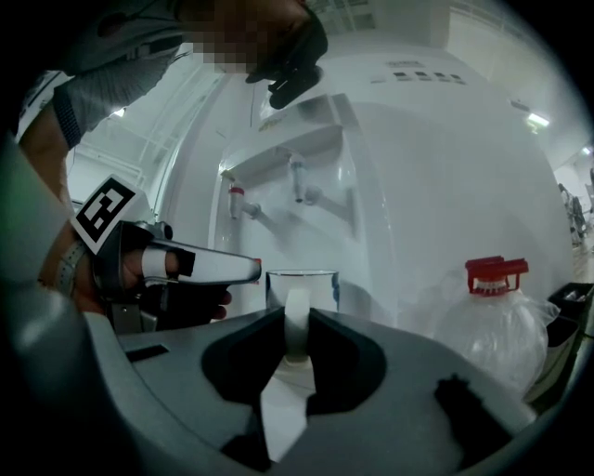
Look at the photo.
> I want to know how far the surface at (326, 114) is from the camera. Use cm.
~17.3 cm.
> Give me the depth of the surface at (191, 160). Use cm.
~59.7 cm.
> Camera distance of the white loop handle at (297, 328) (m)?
~0.094 m.
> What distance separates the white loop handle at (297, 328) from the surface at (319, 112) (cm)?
~28.1 cm.
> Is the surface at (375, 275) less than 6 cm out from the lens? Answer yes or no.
No.
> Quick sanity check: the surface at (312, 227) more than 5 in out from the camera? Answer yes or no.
Yes.
